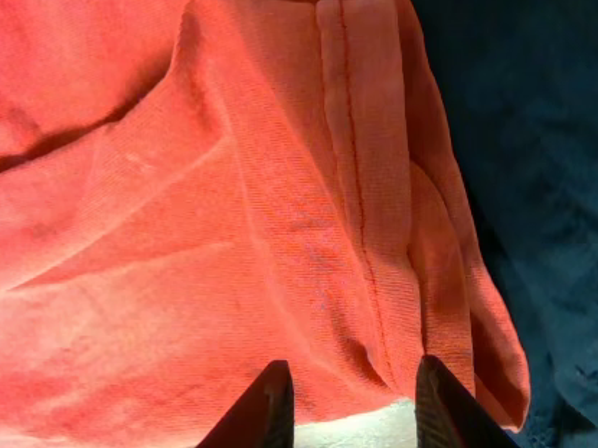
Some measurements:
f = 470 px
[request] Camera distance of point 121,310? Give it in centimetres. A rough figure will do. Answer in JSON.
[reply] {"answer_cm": 17}
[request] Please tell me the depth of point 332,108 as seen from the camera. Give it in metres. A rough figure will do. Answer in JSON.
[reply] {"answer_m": 0.11}
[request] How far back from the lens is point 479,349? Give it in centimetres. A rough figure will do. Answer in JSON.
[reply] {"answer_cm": 13}
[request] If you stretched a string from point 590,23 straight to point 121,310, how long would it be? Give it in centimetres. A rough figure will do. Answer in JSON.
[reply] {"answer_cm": 16}
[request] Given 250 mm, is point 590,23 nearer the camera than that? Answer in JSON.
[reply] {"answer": true}
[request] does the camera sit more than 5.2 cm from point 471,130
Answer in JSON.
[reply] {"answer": true}
